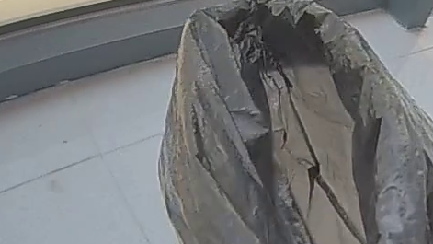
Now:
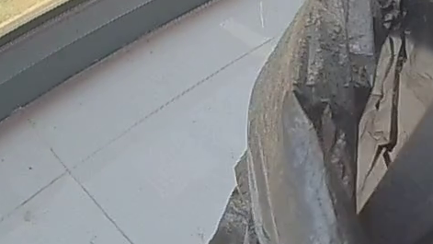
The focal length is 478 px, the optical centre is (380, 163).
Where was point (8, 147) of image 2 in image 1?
[48, 115]
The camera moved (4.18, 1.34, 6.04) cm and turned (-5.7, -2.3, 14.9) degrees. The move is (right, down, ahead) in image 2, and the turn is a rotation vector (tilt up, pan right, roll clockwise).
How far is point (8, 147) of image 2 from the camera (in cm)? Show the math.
In image 1: (48, 115)
Lens distortion: too large to triangulate
Estimated depth: about 51.3 cm
